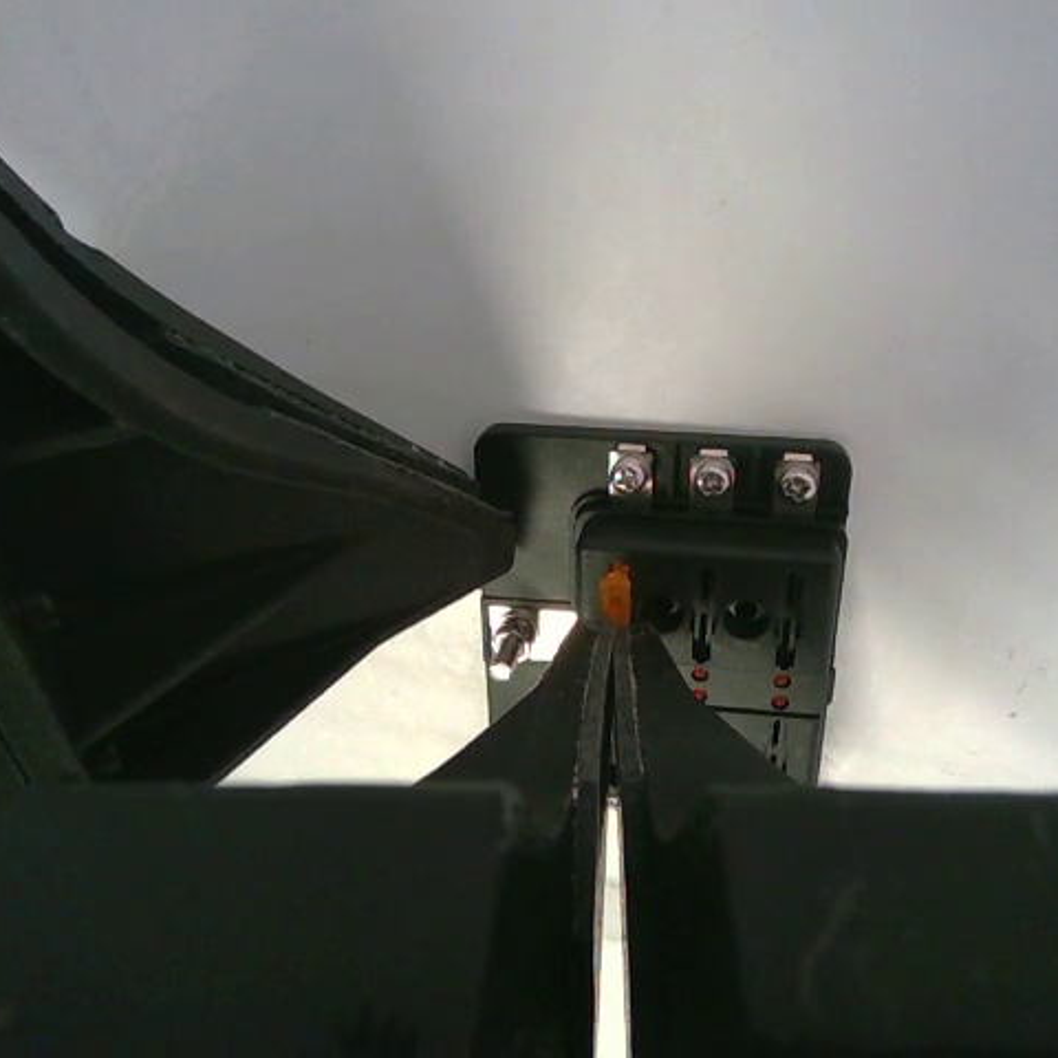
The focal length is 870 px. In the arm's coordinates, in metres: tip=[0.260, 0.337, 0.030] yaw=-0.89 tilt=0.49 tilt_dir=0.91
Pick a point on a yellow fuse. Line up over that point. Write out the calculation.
Yellow fuse: at (616, 589)
Going straight down, the gripper lands at: (618, 573)
Error right in the picture ≈ 0.003 m
Error up in the picture ≈ 0.010 m
Picture right, in the arm's axes = (cos(yaw), sin(yaw)) = (cos(-0.89), sin(-0.89)) = (0.629, -0.777)
Picture up, in the arm's axes = (-sin(yaw), cos(yaw)) = (0.777, 0.629)
Move = error right * picture right + error up * picture up = 0.003 * (0.629, -0.777) + 0.010 * (0.777, 0.629) = (0.010, 0.004) m
New position = tip + move = (0.260, 0.337) + (0.010, 0.004) = (0.270, 0.341) m
Length of the move = sqrt(0.010^2 + 0.004^2) = 0.011 m
Lined up before the move (within 0.02 m)? 0.011 < 0.02, so yes
